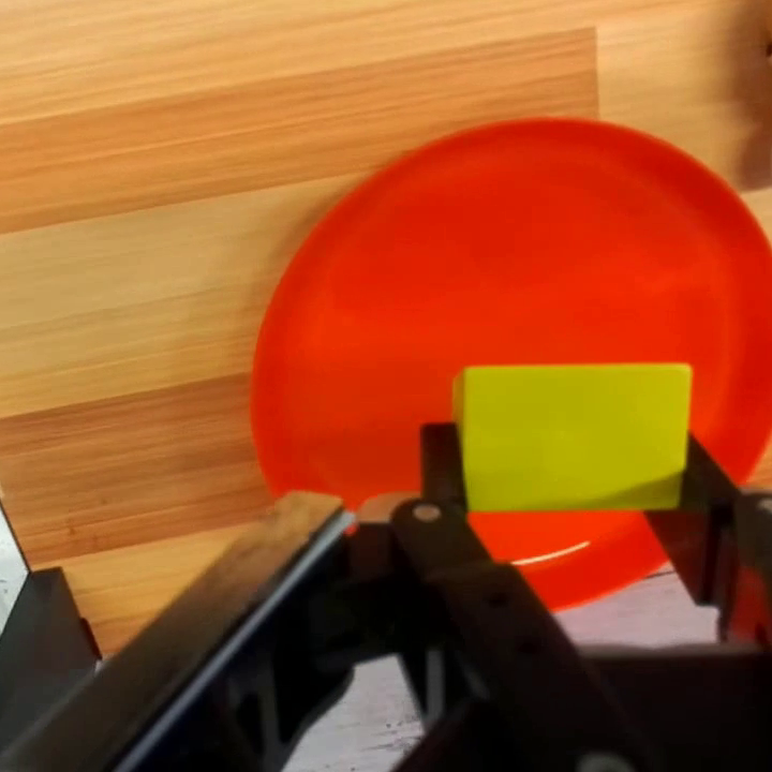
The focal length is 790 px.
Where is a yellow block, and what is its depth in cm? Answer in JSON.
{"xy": [574, 430], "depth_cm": 14.6}
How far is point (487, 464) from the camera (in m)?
0.146
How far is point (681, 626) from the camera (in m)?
0.352
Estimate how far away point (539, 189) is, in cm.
25.7
